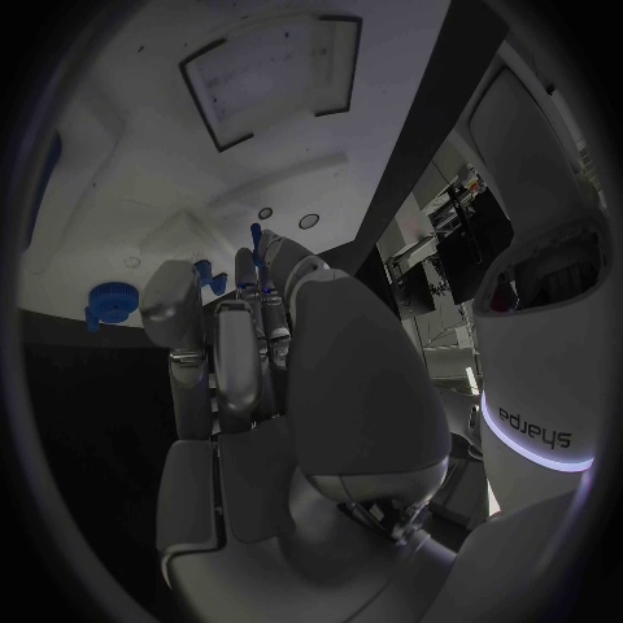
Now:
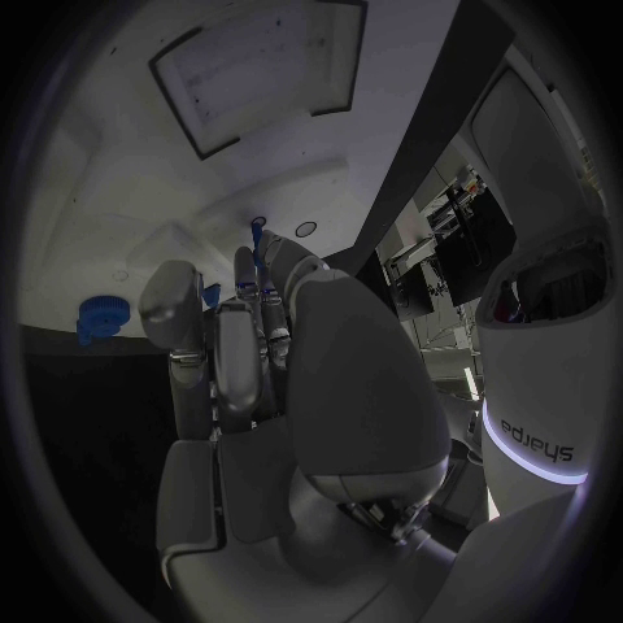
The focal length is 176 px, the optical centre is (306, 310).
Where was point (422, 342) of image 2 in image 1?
[423, 340]
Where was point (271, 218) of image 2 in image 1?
[277, 210]
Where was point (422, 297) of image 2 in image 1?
[423, 295]
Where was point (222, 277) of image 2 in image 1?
[229, 266]
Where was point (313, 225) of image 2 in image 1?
[316, 217]
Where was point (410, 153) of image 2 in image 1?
[407, 150]
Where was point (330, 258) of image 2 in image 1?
[332, 253]
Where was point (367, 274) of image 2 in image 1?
[368, 272]
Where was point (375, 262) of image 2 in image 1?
[376, 259]
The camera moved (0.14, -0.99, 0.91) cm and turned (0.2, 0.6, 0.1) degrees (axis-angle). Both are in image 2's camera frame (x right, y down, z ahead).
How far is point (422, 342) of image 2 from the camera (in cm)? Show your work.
In image 1: (423, 340)
Lens distortion: too large to triangulate
Estimated depth: about 379.8 cm
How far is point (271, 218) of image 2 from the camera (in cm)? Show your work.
In image 1: (277, 210)
Lens distortion: too large to triangulate
Estimated depth: about 12.9 cm
